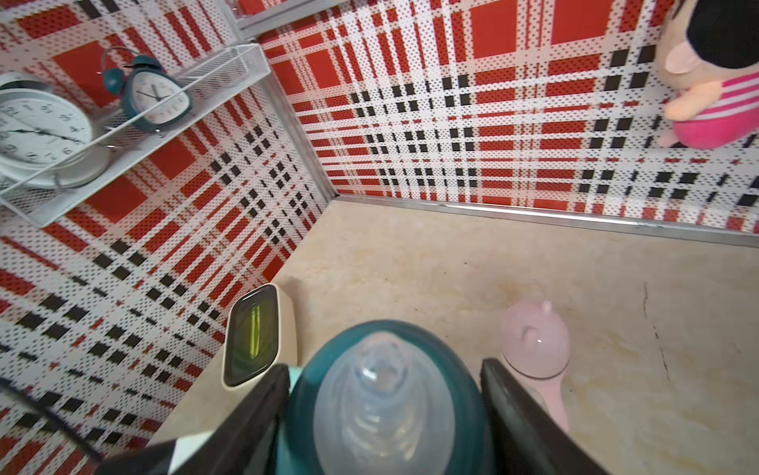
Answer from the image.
Moving straight along its axis, the tool tip reaches the level of the pink bottle after 0.135 m.
With respect to the gripper tips, the lateral displacement of the pink bottle is 0.149 m right.
